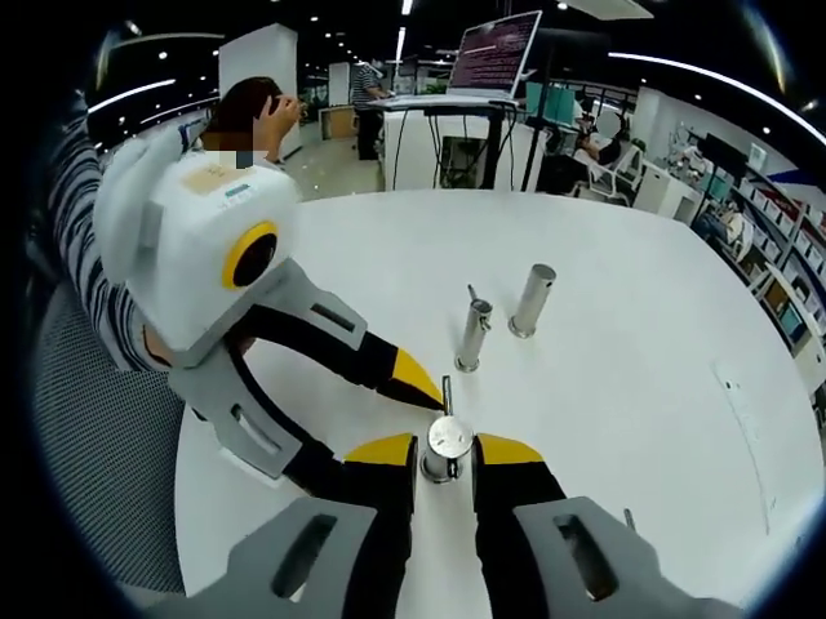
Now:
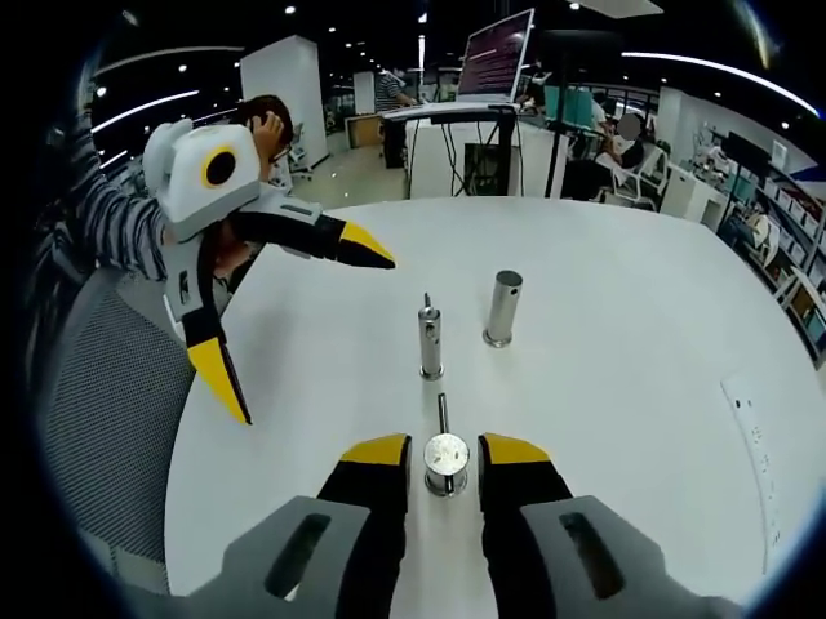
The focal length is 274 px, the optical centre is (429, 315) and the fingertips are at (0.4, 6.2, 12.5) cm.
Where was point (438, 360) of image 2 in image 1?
[477, 350]
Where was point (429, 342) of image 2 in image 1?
[480, 333]
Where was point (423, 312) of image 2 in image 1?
[476, 305]
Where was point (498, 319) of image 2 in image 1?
[527, 310]
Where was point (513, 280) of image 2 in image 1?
[547, 273]
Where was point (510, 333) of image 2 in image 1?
[535, 324]
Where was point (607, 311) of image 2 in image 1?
[609, 303]
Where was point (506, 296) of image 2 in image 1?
[540, 289]
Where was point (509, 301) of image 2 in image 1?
[541, 293]
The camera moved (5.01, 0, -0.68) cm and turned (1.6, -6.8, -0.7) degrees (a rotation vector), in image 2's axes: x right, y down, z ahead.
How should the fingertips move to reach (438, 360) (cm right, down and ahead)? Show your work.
Match in image 1: (477, 350)
Lens distortion: small
With the camera's turn undone = (477, 350) rotated by (-1.6, 6.8, 0.7) degrees = (511, 360)
Shift in x = 511 − 438 = 73 px
Pixels from centre = 511 − 429 = 82 px
Depth = (focal length × move right − pixels from centre × move ahead) ÷ shift = (274 × 5.01 − 82 × (-0.68)) ÷ 73 = (1372.74 − (-55.76)) ÷ 73 = 1428.5 ÷ 73 = 19.6 cm
Right of the camera = (x − centre x) × depth ÷ focal length = (438 − 429) × 19.6 ÷ 274 = 0.6 cm
Down from the camera = (y − centre y) × depth ÷ focal length = (360 − 315) × 19.6 ÷ 274 = 3.2 cm
Offset = (right, down, depth) − fingertips = (0.6, 3.2, 19.6) − (0.4, 6.2, 12.5) = (0.2, -3.0, 7.1) cm
Between the fingers? no
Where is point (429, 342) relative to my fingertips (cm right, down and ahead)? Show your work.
Match in image 1: (480, 333)
Lens distortion: small
With the camera's turn undone = (480, 333) rotated by (-1.6, 6.8, 0.7) degrees = (514, 342)
Shift in x = 514 − 429 = 85 px
Pixels from centre = 514 − 429 = 85 px
Depth = (focal length × move right − pixels from centre × move ahead) ÷ shift = (274 × 5.01 − 85 × (-0.68)) ÷ 85 = (1372.74 − (-57.8)) ÷ 85 = 1430.54 ÷ 85 = 16.8 cm
Right of the camera = (x − centre x) × depth ÷ focal length = (429 − 429) × 16.8 ÷ 274 = 0.0 cm
Down from the camera = (y − centre y) × depth ÷ focal length = (342 − 315) × 16.8 ÷ 274 = 1.7 cm
Offset = (right, down, depth) − fingertips = (0.0, 1.7, 16.8) − (0.4, 6.2, 12.5) = (-0.4, -4.5, 4.3) cm
Between the fingers? no
